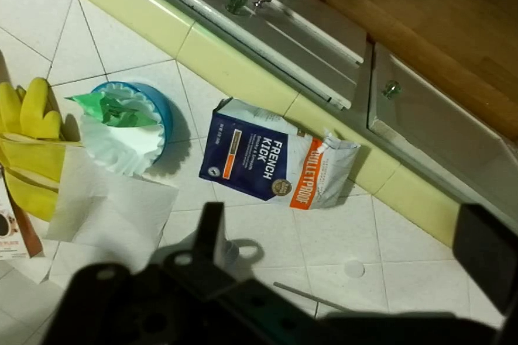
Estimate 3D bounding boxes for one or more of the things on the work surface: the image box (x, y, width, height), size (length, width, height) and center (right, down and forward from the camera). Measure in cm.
blue bowl: [92, 81, 81, 69]; [11.1, 4.3, 4.2]; [-14.5, -9.3, 56.8] cm

